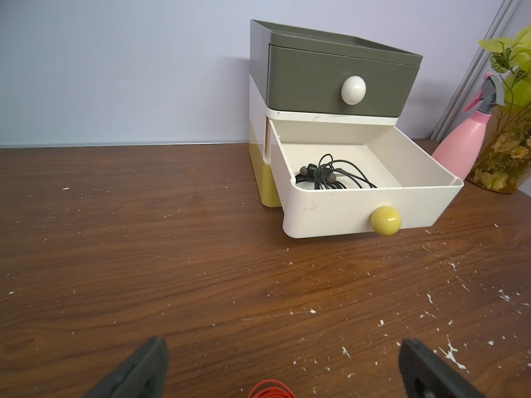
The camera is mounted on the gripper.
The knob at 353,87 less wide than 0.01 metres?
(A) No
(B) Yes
A
